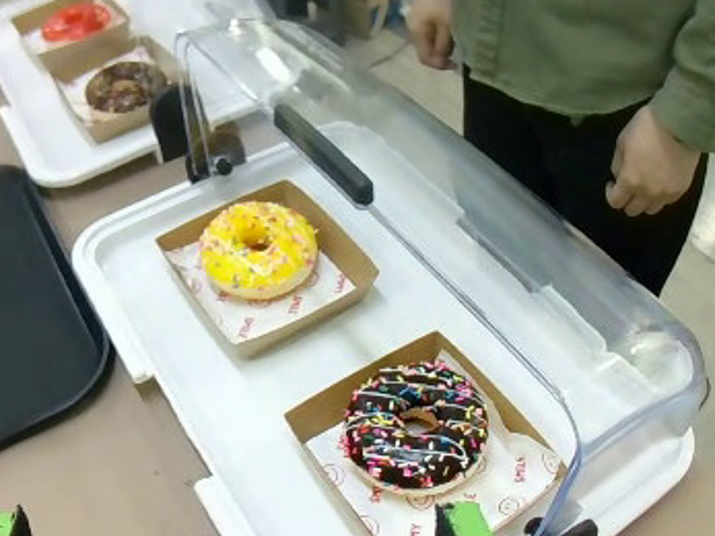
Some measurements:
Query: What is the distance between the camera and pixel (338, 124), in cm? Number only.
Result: 46.9
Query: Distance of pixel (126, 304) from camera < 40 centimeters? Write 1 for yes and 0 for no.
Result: 0
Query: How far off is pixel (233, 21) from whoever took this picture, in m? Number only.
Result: 0.574
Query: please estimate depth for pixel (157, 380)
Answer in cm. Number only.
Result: 51.6
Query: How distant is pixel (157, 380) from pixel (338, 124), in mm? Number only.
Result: 221
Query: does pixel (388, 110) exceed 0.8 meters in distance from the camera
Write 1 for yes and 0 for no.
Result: 0
